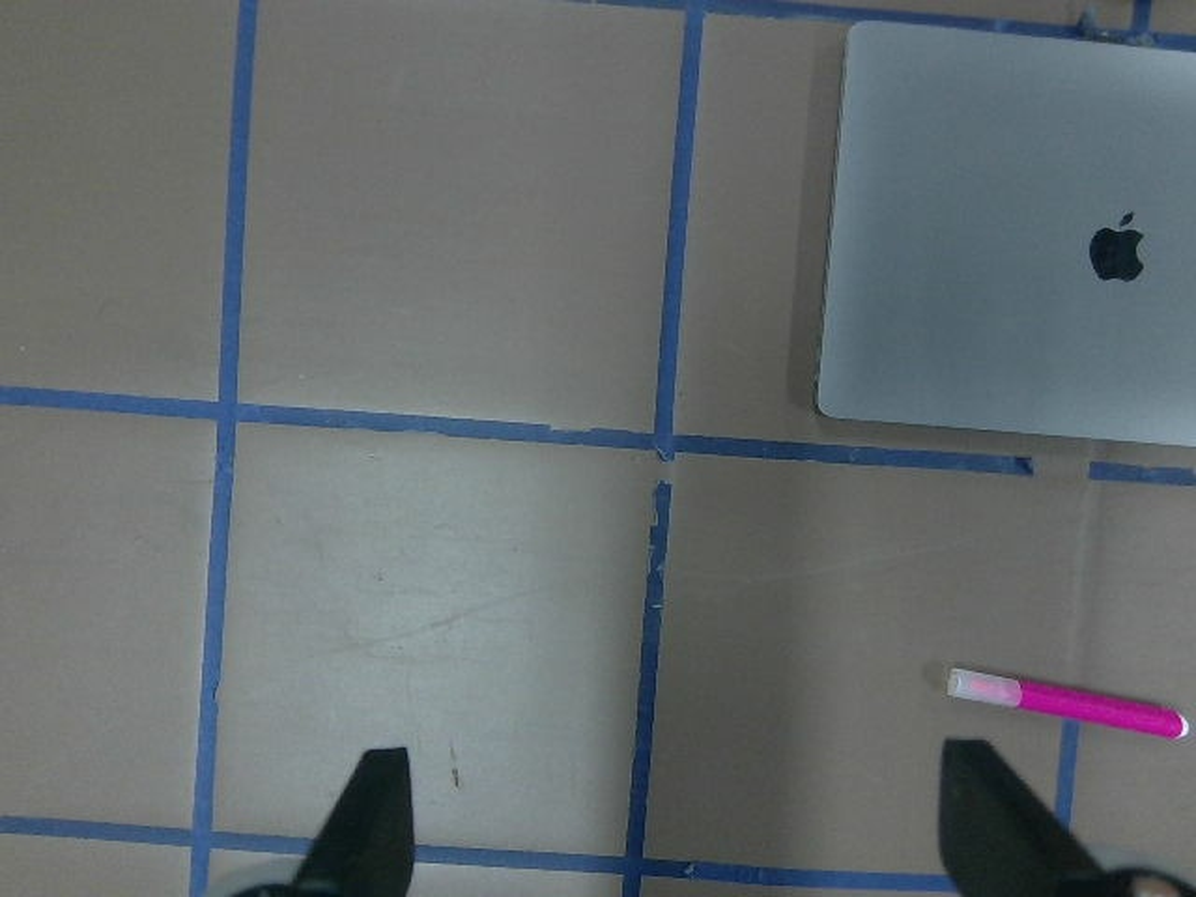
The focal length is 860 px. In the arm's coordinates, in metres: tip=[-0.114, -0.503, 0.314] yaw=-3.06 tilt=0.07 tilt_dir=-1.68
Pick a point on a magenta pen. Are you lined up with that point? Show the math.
Magenta pen: pixel (1032, 696)
Spot straight below the gripper: (618, 536)
Offset right in the image: about 0.228 m
Offset up in the image: about -0.089 m
Image right, in the arm's axes = (cos(yaw), sin(yaw)) = (cos(-3.06), sin(-3.06)) = (-0.997, -0.082)
Image up, in the arm's axes = (-sin(yaw), cos(yaw)) = (0.082, -0.997)
Move = offset right * image right + offset up * image up = 0.228 * (-0.997, -0.082) + (-0.089) * (0.082, -0.997) = (-0.235, 0.070) m
Goal = tip + move = (-0.114, -0.503) + (-0.235, 0.070) = (-0.349, -0.433) m
Length of the move = sqrt((-0.235)^2 + 0.070^2) = 0.245 m
Lined up (within 0.02 m)? 0.245 >= 0.02, so no
